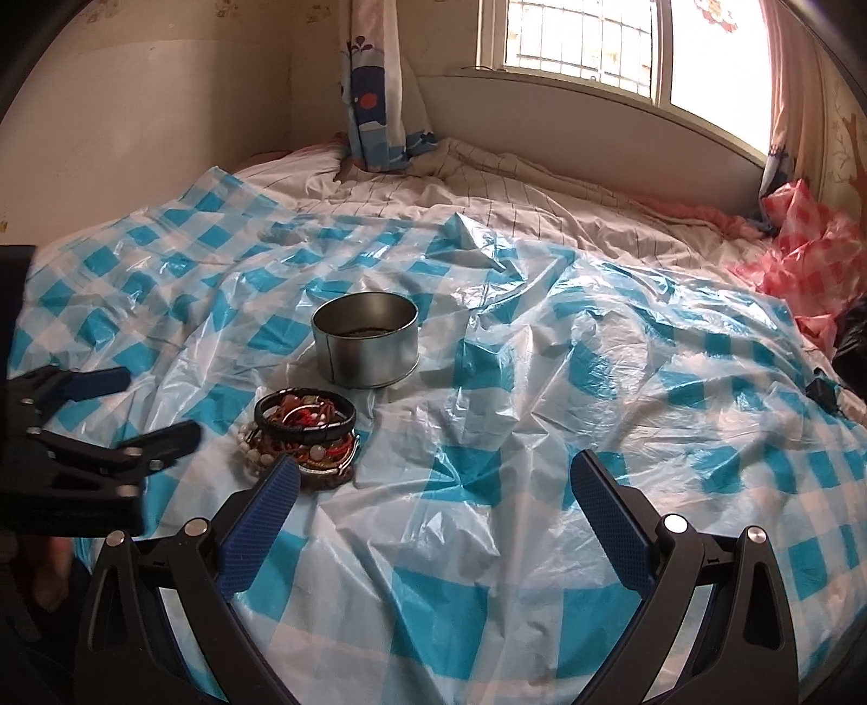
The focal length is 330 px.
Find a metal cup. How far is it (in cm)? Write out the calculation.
Location: (374, 353)
Edge pixels: (314, 340), (417, 339)
Size in pixels = √((417 - 314)² + (340 - 339)²) = 103 px
Actual size ≈ 9.0 cm
Depth = focal length · actual size / size in pixels = 330 · 9.0 / 103 = 28.8 cm
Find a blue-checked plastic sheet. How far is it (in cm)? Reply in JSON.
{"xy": [453, 576], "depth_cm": 15.6}
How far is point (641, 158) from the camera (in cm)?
81.3
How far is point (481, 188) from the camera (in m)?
0.863
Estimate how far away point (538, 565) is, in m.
0.156
